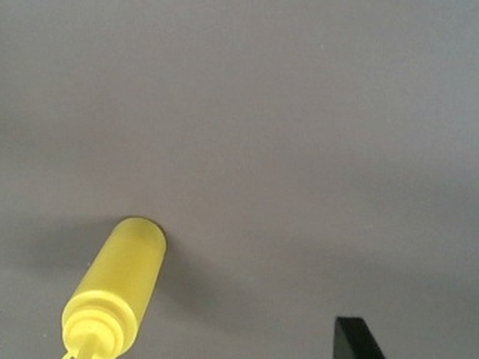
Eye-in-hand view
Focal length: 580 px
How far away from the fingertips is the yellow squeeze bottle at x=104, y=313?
The distance separating the yellow squeeze bottle at x=104, y=313 from the fingertips is 7.7in.

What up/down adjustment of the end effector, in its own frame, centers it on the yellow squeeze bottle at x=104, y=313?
In the gripper's frame, the vertical correction needed to align with the yellow squeeze bottle at x=104, y=313 is 3.0in down.

